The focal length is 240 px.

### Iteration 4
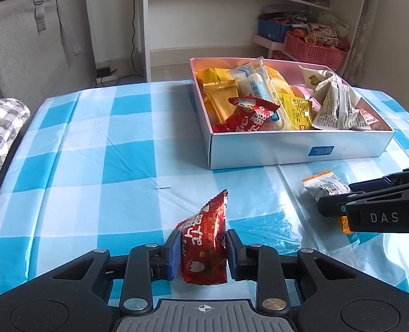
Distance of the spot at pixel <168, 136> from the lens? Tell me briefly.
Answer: The depth of the spot at pixel <168, 136> is 26.9 cm.
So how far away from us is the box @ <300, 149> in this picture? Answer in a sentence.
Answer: From the viewpoint of this photo, the box @ <300, 149> is 23.5 cm away.
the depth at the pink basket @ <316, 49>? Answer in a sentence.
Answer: From where the picture was taken, the pink basket @ <316, 49> is about 90.6 cm away.

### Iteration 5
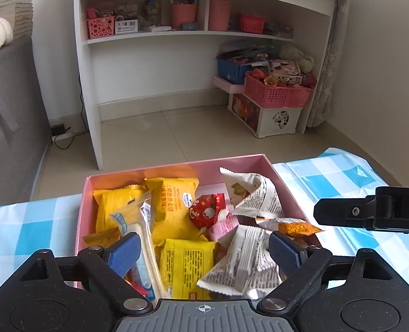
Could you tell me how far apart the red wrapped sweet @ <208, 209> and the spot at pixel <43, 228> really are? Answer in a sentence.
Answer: The red wrapped sweet @ <208, 209> and the spot at pixel <43, 228> are 23.0 cm apart.
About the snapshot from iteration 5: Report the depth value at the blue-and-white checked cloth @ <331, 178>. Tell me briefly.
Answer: The depth of the blue-and-white checked cloth @ <331, 178> is 38.8 cm.
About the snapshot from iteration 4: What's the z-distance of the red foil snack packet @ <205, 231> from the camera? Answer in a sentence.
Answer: The camera sees the red foil snack packet @ <205, 231> at a depth of 13.8 cm.
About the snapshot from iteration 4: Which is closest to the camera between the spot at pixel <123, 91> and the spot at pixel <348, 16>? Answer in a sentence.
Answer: Between the spot at pixel <123, 91> and the spot at pixel <348, 16>, the one closer to the camera is the spot at pixel <123, 91>.
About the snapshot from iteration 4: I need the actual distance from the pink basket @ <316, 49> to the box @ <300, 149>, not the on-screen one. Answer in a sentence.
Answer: The real-world distance between the pink basket @ <316, 49> and the box @ <300, 149> is approximately 94.3 cm.
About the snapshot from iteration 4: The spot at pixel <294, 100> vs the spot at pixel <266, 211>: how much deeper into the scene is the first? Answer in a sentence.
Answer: The additional distance from the camera to the spot at pixel <294, 100>, beyond the spot at pixel <266, 211>, is 5.9 cm.
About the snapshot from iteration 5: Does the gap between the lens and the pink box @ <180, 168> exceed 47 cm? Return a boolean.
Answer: false
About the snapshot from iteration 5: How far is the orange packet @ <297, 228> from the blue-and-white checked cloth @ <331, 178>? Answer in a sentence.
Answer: The segment joining the orange packet @ <297, 228> and the blue-and-white checked cloth @ <331, 178> has a length of 22.5 cm.
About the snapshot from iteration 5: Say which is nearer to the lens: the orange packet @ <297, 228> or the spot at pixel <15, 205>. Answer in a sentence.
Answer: The nearer to the camera, of the orange packet @ <297, 228> and the spot at pixel <15, 205>, is the orange packet @ <297, 228>.
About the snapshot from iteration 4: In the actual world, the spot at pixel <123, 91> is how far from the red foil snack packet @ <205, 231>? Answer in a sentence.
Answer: In the real scene, the spot at pixel <123, 91> and the red foil snack packet @ <205, 231> are separated by 29.1 cm, point to point.
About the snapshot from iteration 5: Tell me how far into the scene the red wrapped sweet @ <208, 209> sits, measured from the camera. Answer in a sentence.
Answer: From where the picture was taken, the red wrapped sweet @ <208, 209> is about 23.1 cm away.
